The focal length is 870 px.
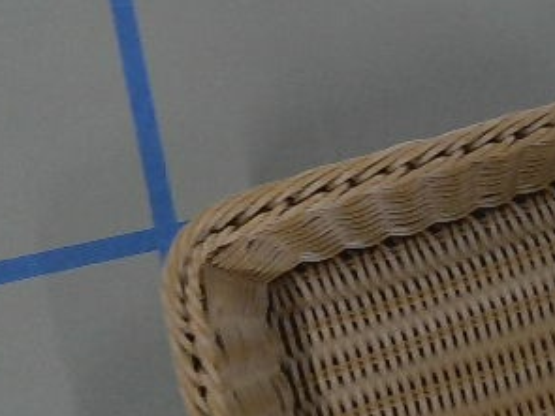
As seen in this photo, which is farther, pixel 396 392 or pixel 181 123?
pixel 181 123

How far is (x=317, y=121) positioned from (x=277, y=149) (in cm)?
2.3

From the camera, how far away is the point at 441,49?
0.412 m

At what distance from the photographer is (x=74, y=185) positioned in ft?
1.329

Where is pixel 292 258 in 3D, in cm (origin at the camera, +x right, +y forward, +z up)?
(0.7, 37.8, -2.2)

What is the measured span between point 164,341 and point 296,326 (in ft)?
0.196

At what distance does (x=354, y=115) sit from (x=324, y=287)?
83mm

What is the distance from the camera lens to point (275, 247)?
364mm

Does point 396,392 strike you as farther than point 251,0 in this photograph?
No

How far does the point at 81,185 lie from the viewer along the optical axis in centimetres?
40.5

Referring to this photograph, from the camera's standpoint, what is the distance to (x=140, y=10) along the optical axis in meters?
0.411

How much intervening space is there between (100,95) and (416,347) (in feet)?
0.597

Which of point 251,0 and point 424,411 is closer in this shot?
point 424,411

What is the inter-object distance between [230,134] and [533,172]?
139 millimetres

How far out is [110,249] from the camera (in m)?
0.403

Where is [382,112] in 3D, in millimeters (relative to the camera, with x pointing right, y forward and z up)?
(50, 409, 45)

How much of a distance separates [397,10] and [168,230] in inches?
5.88

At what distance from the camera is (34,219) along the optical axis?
0.403m

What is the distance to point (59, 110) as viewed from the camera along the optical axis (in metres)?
0.408

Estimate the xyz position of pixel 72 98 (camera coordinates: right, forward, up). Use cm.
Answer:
(-9.1, 40.8, 4.9)

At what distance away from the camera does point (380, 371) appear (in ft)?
1.257
